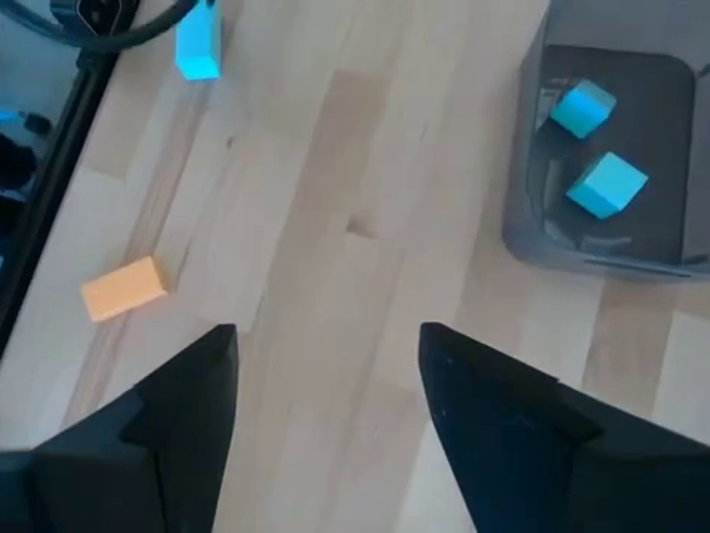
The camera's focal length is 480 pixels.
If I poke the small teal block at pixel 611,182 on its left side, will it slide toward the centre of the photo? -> no
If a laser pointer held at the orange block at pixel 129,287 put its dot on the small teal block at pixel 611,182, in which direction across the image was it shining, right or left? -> right
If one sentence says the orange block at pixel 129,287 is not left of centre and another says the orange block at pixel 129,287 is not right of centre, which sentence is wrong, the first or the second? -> the first
